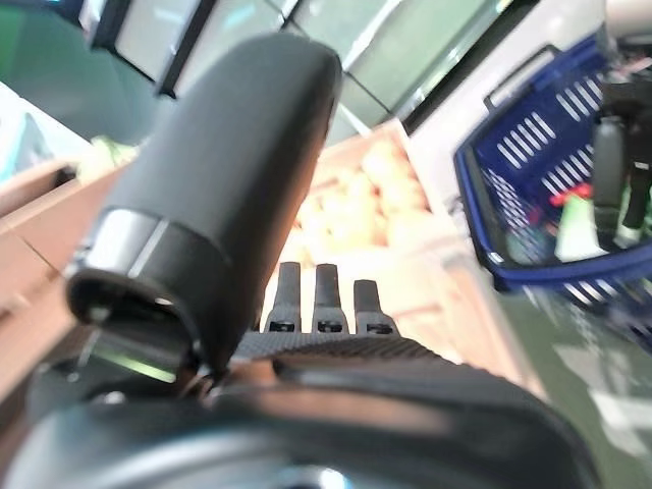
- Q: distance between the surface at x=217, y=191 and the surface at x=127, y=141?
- 243.3 cm.
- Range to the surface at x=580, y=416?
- 45.5 cm.
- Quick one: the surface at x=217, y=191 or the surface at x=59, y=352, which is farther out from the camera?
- The surface at x=59, y=352.
